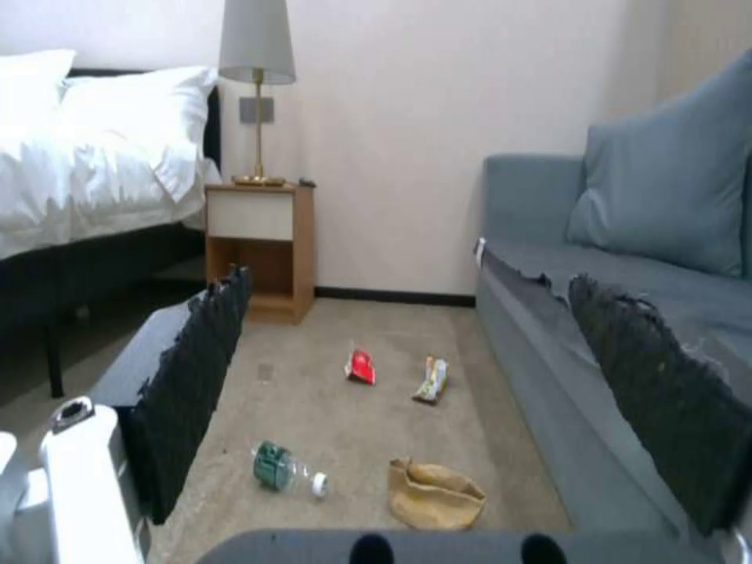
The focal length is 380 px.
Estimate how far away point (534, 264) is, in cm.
113.4
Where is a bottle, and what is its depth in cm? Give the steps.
Position in the image: (278, 471)
Opposite edges: (251, 455), (326, 492)
Apparent span = sqrt((326 - 251)^2 + (492 - 455)^2) = 84 px
True span ≈ 16.5 cm
Depth = focal length * true span / apparent span = 380 * 16.5 / 84 = 74.6 cm
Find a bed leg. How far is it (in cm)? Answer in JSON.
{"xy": [51, 327], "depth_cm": 104.5}
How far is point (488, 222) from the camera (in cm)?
175.0
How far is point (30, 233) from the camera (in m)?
0.878
